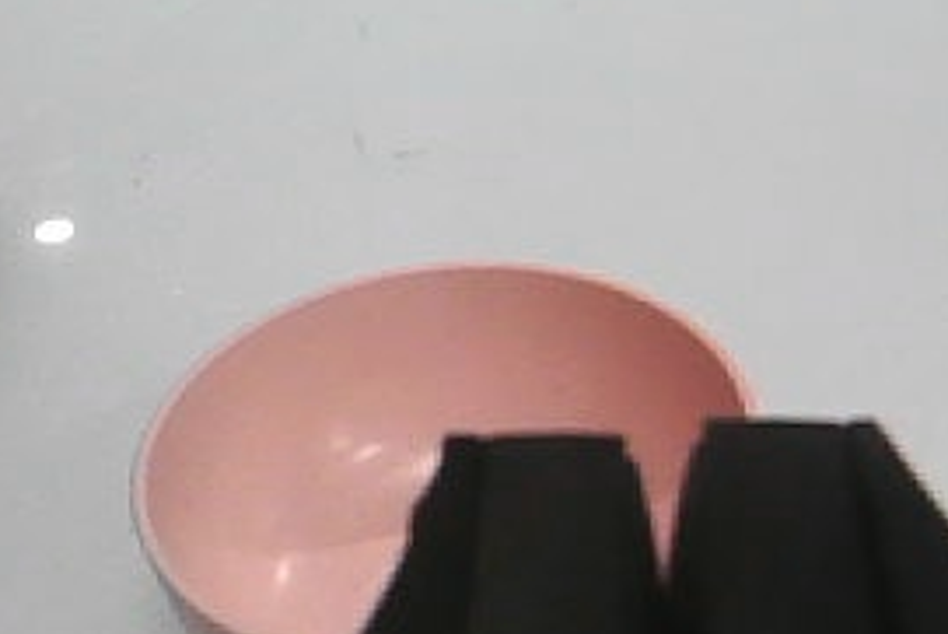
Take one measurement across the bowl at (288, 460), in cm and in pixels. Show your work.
True span ≈ 13.0 cm
Edge pixels: (160, 573), (686, 325)
Span in the image = sqrt((686 - 160)^2 + (573 - 325)^2) = 582 px
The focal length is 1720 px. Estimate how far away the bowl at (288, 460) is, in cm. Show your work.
Depth = focal length * true span / span in the image = 1720 * 13.0 / 582 = 38.4 cm
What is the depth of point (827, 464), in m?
0.12
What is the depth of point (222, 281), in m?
0.53
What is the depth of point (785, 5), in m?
0.70
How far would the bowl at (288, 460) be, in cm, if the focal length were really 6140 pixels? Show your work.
Depth = focal length * true span / span in the image = 6140 * 13.0 / 582 = 137.1 cm
